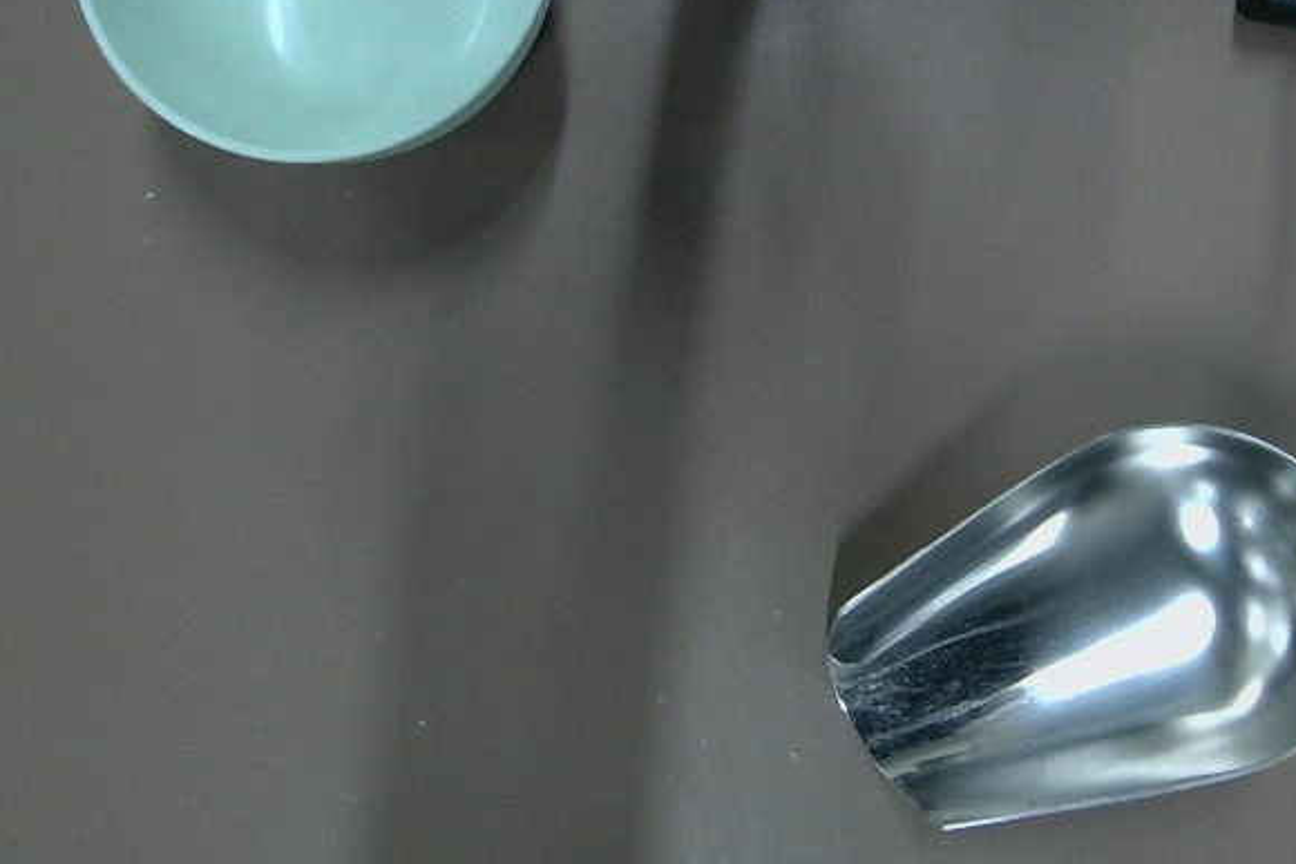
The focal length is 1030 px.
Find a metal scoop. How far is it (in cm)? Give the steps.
Location: (1149, 624)
Edge pixels: (1104, 438), (1174, 788)
Size in pixels = sqrt((1174 - 1104)^2 + (788 - 438)^2) = 357 px
Real size ≈ 9.9 cm
Depth = focal length * real size / size in pixels = 1030 * 9.9 / 357 = 28.6 cm
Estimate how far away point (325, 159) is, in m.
0.276
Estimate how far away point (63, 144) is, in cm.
33.5
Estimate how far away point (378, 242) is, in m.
0.329
